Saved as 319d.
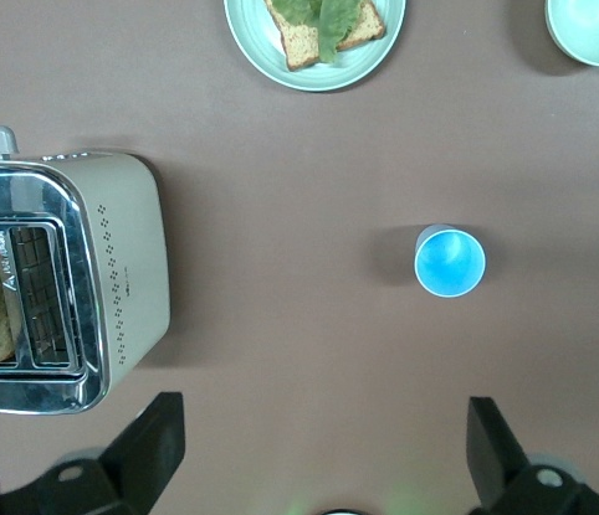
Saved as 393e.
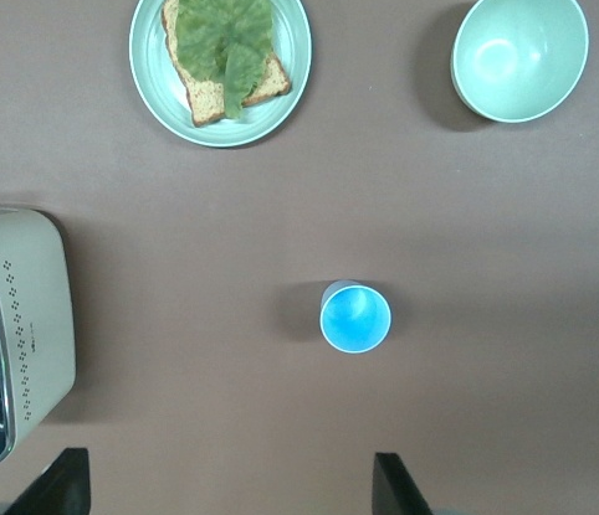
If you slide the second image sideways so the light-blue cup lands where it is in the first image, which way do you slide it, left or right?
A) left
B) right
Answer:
B
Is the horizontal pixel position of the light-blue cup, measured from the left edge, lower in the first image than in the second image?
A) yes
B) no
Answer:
B
